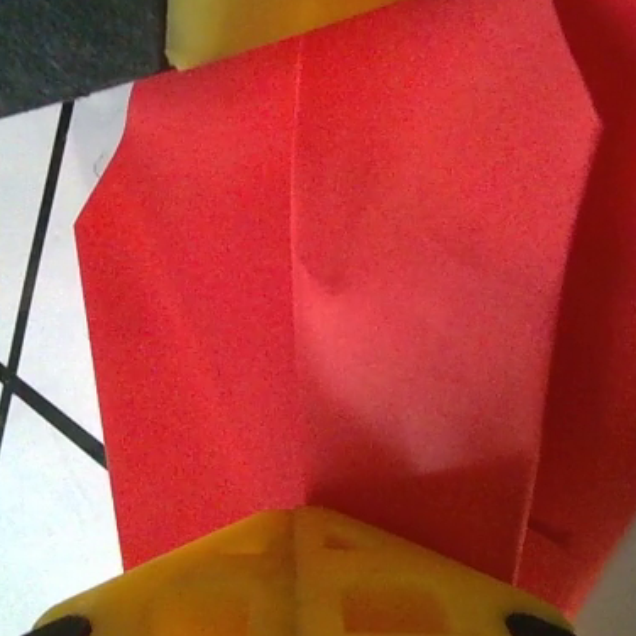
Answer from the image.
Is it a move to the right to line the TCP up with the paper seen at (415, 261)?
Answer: Yes
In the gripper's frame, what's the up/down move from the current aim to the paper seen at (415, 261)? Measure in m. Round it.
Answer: 0.04 metres up
